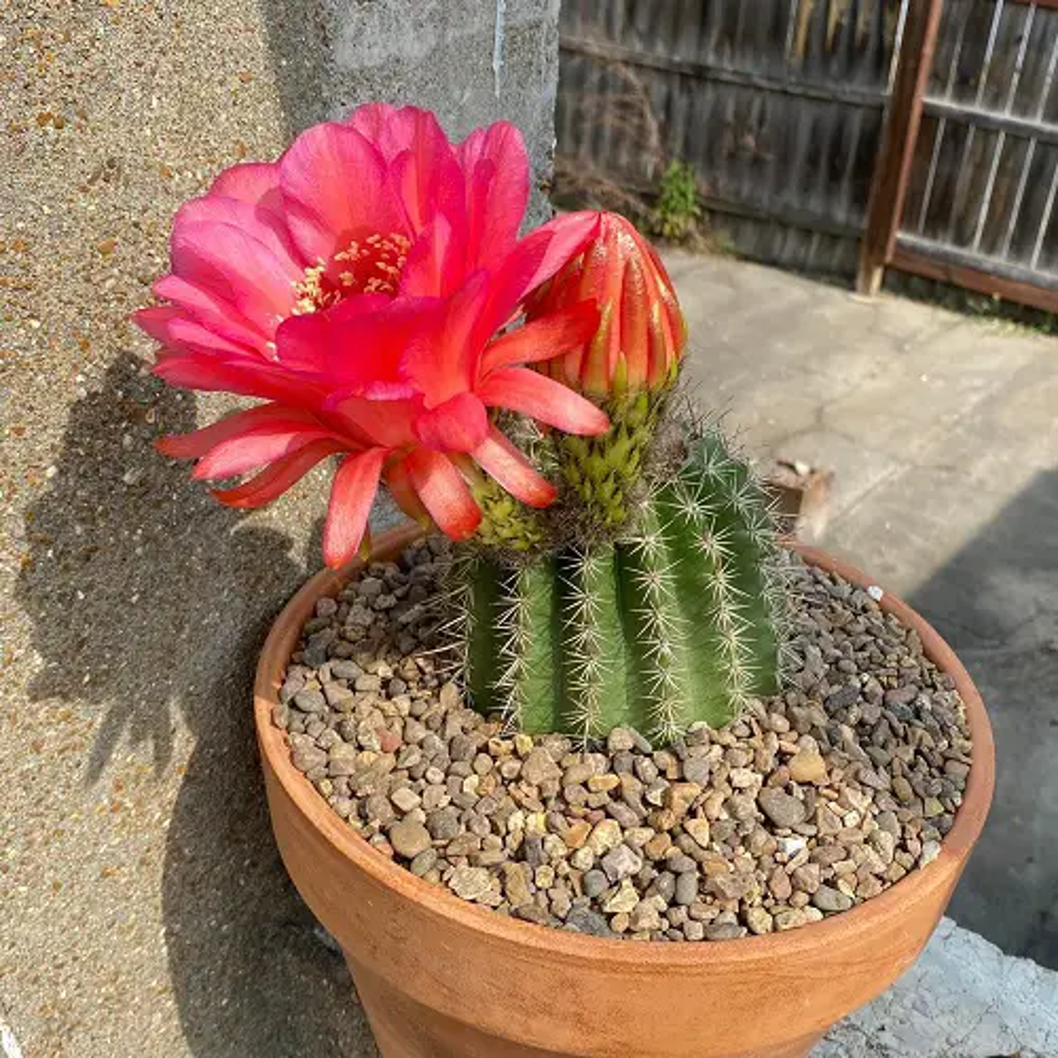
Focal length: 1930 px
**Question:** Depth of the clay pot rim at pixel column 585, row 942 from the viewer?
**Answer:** 51.0 centimetres.

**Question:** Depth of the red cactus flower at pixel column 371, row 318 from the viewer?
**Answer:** 45.2 centimetres.

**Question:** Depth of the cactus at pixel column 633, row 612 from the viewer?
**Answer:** 55.8 centimetres.

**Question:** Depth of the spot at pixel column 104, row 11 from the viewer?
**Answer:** 51.2 centimetres.

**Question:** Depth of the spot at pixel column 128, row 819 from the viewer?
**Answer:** 58.5 centimetres.

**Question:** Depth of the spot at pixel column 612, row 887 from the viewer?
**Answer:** 53.2 centimetres.

